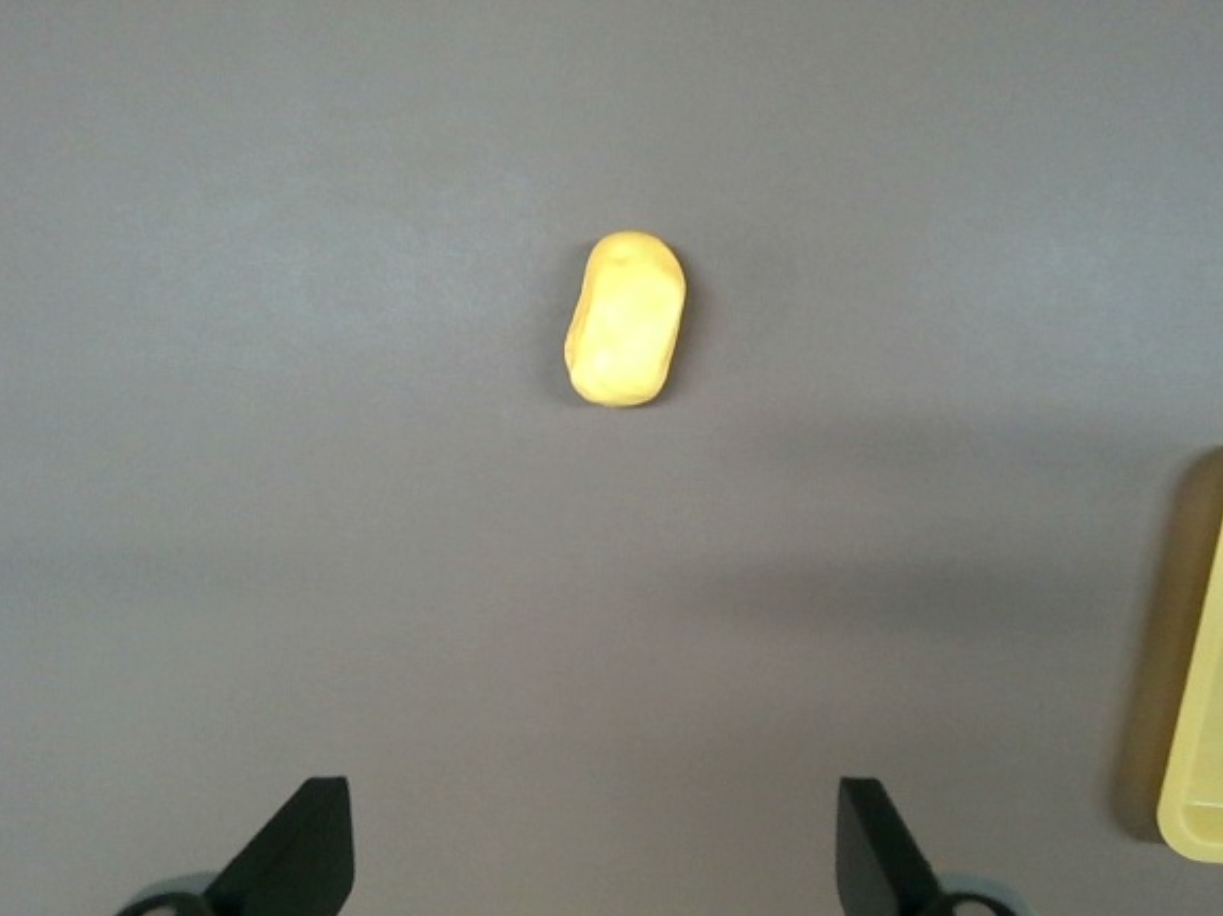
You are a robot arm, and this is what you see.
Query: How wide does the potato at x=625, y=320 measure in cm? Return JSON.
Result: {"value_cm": 5.4}
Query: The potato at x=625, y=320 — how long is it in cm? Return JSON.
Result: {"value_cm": 9.2}
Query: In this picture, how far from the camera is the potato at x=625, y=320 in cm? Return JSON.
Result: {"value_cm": 41.9}
